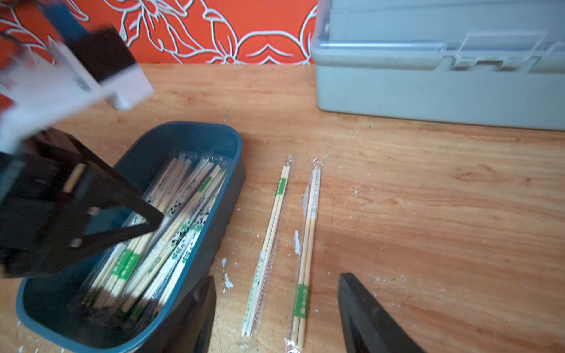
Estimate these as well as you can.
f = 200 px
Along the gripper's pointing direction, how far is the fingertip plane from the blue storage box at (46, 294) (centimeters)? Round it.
6
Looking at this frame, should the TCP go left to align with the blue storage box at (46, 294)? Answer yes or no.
Yes
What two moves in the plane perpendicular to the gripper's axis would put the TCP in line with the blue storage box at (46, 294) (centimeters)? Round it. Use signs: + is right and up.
-24, -11
